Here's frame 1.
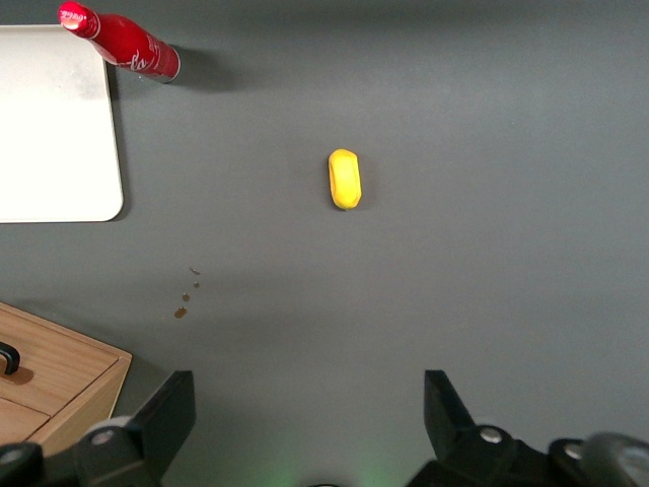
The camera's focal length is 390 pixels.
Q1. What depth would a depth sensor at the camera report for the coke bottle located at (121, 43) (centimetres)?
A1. 41.1

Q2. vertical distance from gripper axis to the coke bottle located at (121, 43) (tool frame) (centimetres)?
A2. up by 23.2

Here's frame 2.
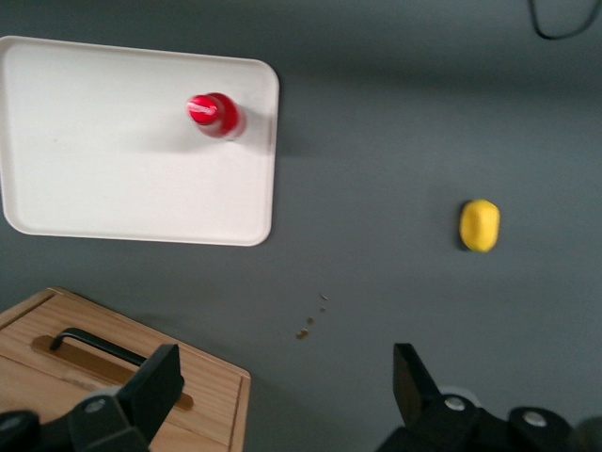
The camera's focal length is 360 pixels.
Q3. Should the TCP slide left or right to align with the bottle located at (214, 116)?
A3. left

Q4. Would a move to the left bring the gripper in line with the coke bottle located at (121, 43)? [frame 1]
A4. Yes.

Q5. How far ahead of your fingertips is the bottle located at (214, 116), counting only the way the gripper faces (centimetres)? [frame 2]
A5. 21.1

